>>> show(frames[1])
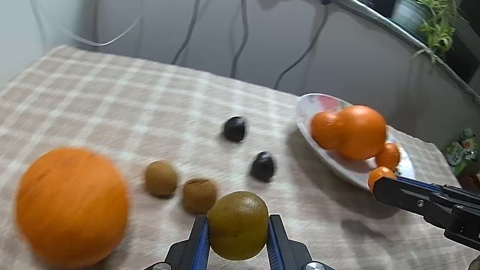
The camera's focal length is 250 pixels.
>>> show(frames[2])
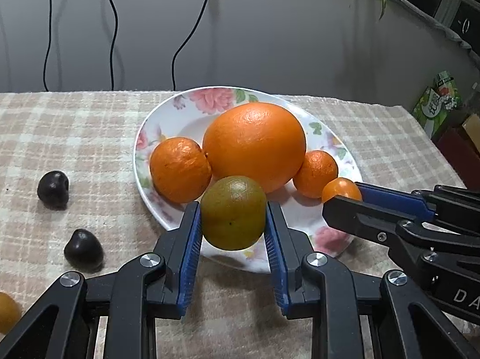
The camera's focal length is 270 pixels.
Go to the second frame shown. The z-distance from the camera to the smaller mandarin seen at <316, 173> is 18.7 cm.
